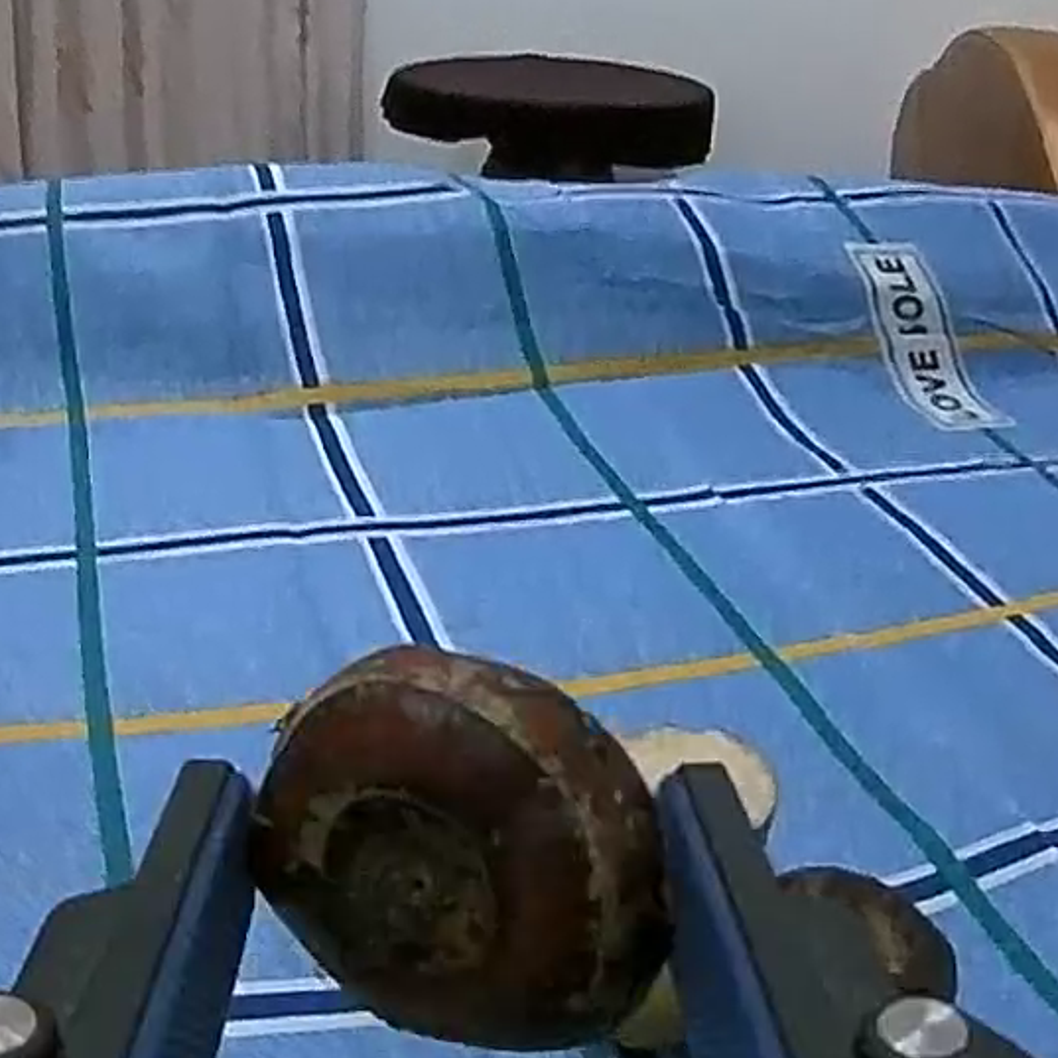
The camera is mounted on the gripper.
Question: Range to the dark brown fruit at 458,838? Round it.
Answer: about 11 centimeters

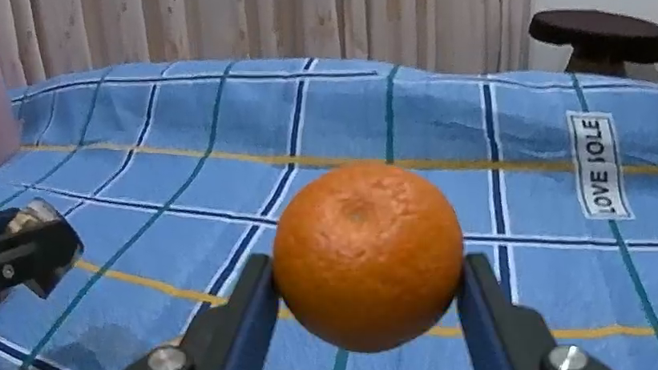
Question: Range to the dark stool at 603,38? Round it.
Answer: about 179 centimeters

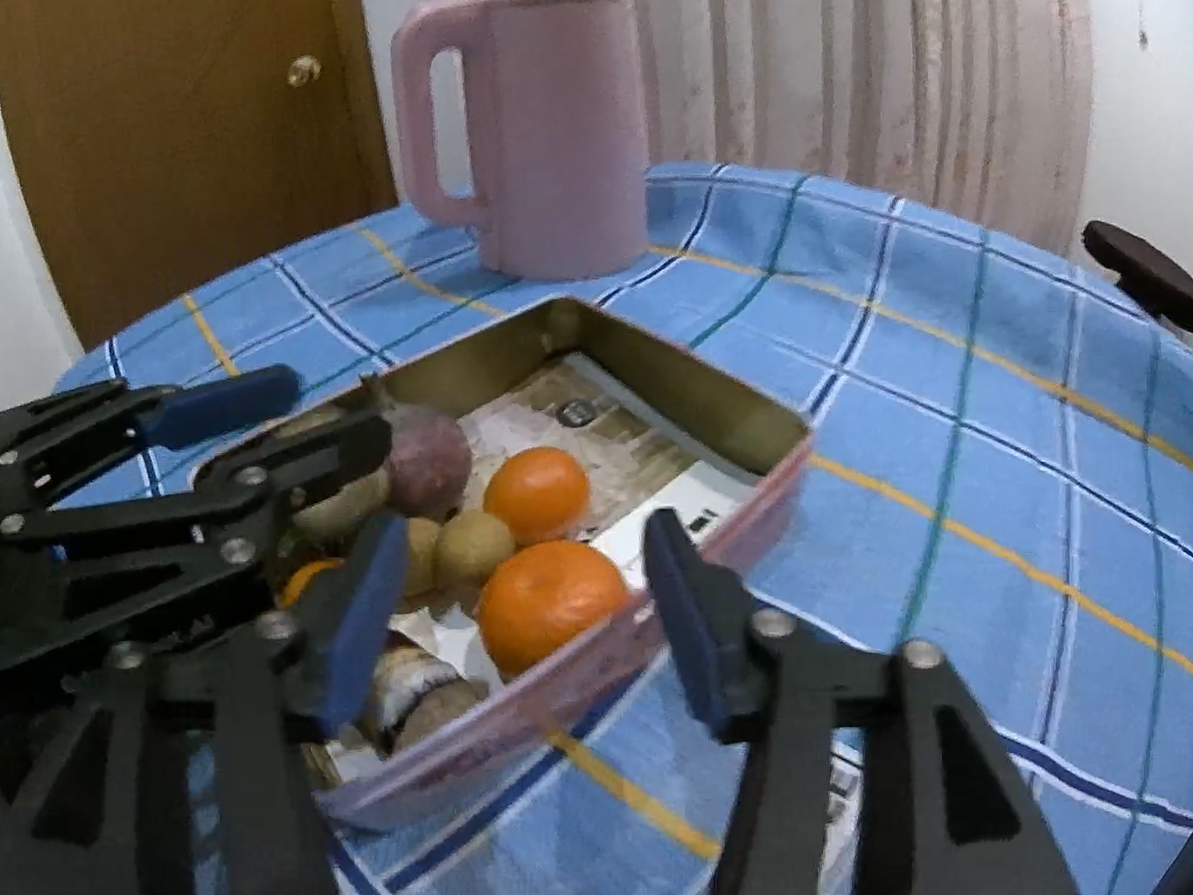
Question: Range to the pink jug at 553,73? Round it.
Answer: about 31 centimeters

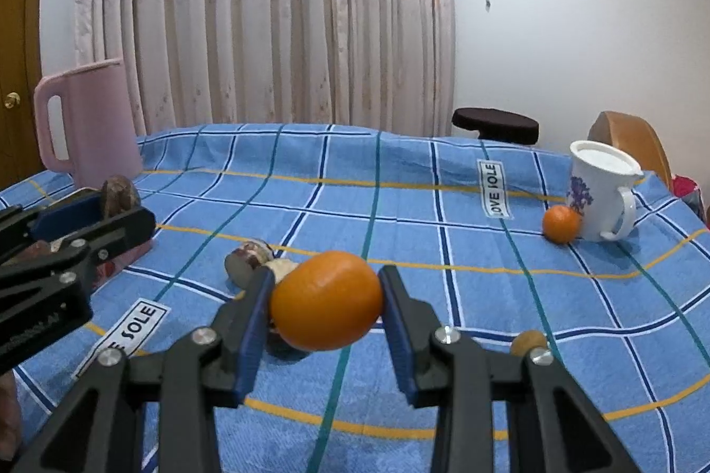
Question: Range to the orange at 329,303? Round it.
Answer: about 10 centimeters

